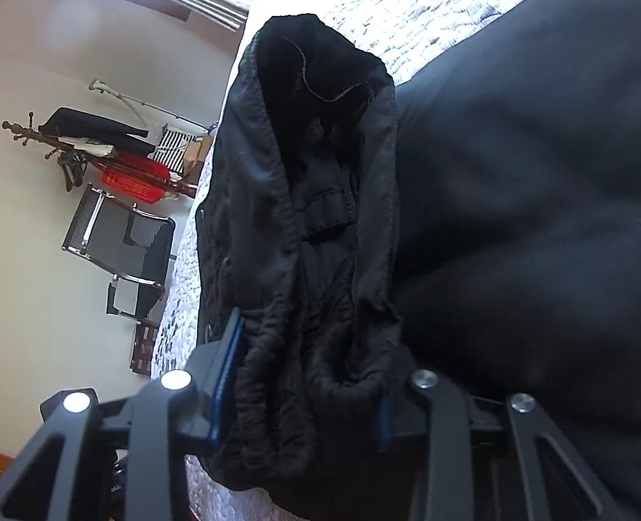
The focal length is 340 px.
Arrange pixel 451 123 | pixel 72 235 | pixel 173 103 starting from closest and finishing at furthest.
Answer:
pixel 451 123 → pixel 72 235 → pixel 173 103

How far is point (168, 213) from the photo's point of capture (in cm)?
226.7

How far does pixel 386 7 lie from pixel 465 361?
372 mm

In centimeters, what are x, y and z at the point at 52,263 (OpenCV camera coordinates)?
(-175.0, 5.8, 171.0)

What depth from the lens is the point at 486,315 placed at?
81 millimetres

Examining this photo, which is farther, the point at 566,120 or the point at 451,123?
the point at 451,123

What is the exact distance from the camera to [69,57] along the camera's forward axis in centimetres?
167.2

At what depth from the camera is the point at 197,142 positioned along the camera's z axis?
2.43 m

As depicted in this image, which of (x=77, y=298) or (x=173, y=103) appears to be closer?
(x=77, y=298)

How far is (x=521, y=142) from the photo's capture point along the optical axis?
7.7 cm

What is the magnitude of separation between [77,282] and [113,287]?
612 mm

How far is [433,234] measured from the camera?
100 mm

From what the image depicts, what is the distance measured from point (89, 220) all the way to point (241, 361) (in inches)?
69.26

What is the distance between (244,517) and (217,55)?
8.241ft

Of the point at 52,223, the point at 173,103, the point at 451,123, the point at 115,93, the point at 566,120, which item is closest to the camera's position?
the point at 566,120

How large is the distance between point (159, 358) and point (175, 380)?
0.63 m

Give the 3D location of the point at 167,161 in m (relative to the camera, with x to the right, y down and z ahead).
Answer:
(-1.134, -0.725, 2.250)

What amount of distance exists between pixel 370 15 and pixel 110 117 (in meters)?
2.52

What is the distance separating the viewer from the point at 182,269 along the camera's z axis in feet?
2.27

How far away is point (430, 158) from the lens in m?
0.10

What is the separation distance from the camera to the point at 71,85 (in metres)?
1.82

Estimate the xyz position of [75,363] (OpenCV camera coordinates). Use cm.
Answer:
(-156.1, 70.4, 170.0)

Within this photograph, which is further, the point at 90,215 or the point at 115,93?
the point at 115,93
